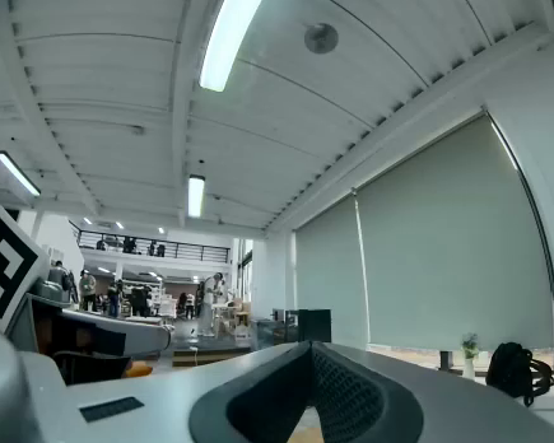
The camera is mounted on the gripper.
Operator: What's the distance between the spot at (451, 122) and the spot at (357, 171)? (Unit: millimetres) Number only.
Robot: 1160
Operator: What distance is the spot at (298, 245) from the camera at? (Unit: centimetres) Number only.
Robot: 358.7
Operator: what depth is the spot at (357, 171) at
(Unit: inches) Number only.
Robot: 85.9
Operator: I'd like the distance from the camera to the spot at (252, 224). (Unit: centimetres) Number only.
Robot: 444.8
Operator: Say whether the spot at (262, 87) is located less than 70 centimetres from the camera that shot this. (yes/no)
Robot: no
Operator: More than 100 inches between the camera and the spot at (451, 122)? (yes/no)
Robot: no
